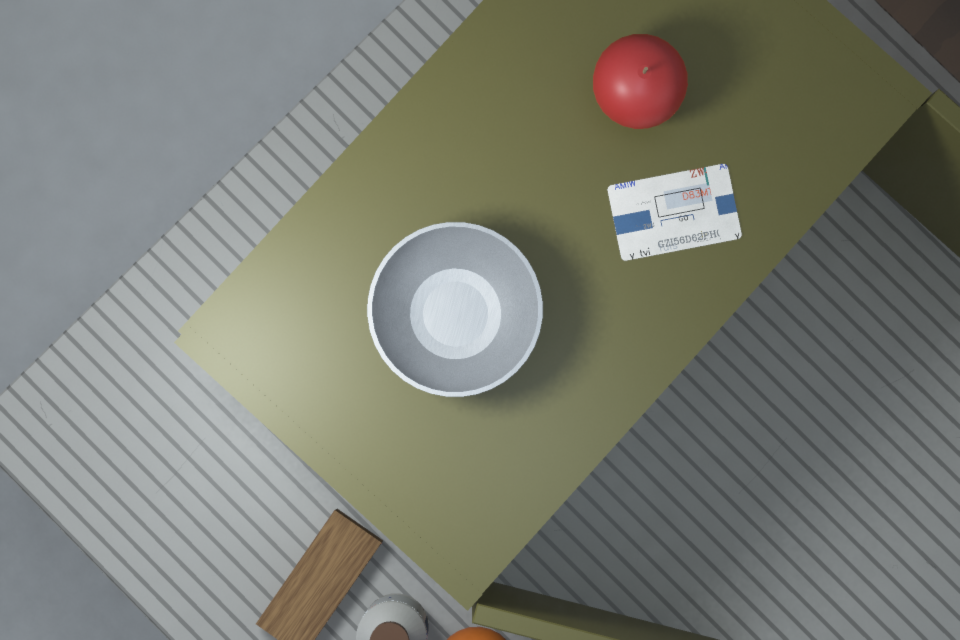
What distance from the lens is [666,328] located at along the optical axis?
1204 mm

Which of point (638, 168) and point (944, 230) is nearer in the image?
point (638, 168)

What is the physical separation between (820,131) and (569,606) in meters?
0.429

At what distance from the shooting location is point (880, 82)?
121.8 centimetres

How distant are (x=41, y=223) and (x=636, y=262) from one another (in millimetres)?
1274

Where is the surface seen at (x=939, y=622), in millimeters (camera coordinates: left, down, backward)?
(-382, 251, -1434)

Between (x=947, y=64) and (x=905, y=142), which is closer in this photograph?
(x=905, y=142)

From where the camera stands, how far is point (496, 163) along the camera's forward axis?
1.212 m

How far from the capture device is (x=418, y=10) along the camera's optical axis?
1.470 m

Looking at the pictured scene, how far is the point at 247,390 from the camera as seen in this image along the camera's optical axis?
1.199 meters

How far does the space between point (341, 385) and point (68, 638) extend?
118.3 cm

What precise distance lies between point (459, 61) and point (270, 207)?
30.2 cm

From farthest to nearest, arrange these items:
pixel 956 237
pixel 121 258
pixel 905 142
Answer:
pixel 121 258
pixel 956 237
pixel 905 142

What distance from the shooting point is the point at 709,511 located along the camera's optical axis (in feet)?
4.725

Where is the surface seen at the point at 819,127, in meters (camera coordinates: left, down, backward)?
(-0.239, -0.135, -1.215)

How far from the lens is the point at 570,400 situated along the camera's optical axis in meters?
1.200

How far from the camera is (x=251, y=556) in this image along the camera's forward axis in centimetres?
143.5

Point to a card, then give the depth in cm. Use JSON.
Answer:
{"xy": [674, 212], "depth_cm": 120.9}

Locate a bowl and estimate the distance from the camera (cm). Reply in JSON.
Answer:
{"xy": [455, 309], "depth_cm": 120.0}
